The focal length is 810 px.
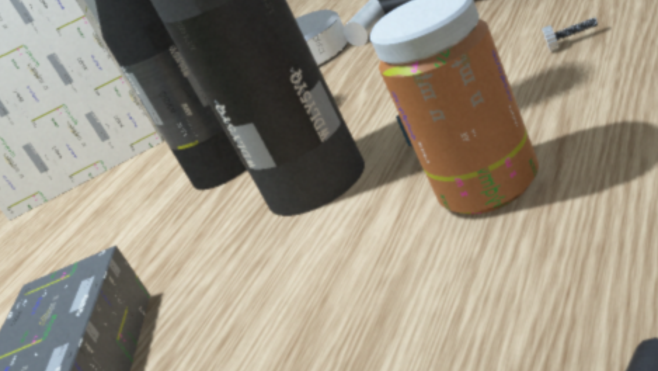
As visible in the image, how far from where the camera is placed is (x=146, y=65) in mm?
605

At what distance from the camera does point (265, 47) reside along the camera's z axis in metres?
0.500

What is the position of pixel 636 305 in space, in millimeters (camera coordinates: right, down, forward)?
(134, 53, 344)

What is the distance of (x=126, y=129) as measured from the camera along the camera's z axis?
2.598 ft

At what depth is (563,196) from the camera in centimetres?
43.5

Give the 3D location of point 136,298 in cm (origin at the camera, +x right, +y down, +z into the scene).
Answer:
(-12.1, 7.1, 52.7)

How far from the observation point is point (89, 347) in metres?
0.448

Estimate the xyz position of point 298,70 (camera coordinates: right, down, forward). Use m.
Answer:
(-0.019, -0.073, 0.516)

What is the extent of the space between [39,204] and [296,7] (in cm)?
41.0

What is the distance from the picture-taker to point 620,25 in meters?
0.582

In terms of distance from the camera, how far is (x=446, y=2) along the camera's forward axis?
1.386 ft

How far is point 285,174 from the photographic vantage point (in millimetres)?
537

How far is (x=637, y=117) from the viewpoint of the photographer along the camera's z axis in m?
0.468
